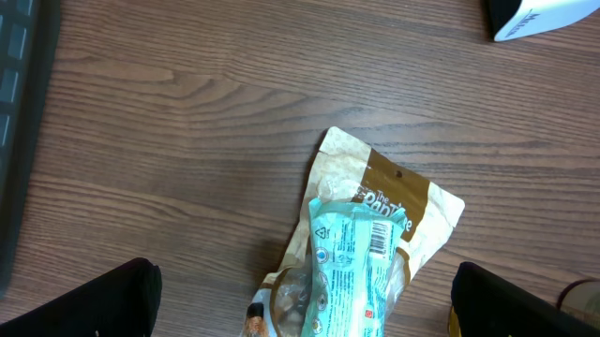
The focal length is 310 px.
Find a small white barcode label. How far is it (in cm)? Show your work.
Location: (380, 234)
Endpoints: (378, 257), (381, 222)
Span in pixels = sqrt((381 - 378)^2 + (257 - 222)^2) = 35 px
True span: about 2.8 cm
Depth = focal length * true span / span in pixels = 310 * 2.8 / 35 = 24.8 cm
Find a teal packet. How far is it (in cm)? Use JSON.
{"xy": [354, 234], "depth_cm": 24.3}
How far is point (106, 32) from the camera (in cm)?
29.5
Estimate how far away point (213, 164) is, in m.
0.30
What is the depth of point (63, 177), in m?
0.30
